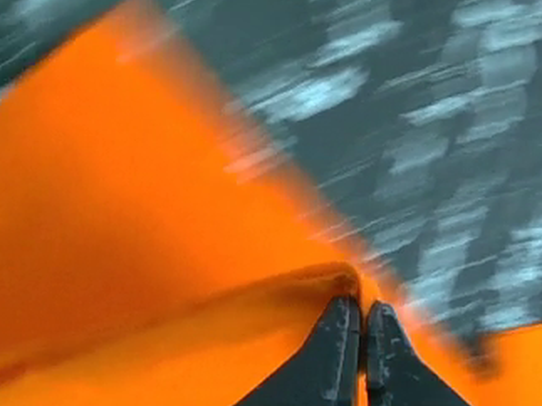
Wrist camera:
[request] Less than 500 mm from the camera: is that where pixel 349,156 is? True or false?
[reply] true
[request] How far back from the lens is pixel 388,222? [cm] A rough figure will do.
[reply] The depth is 40 cm.
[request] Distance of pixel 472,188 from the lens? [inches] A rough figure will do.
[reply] Looks like 18 in.
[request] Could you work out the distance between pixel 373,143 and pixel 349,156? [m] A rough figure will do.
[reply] ~0.02 m
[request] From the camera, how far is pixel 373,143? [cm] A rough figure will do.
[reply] I'd say 39 cm.
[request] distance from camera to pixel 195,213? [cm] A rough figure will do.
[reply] Its depth is about 30 cm.
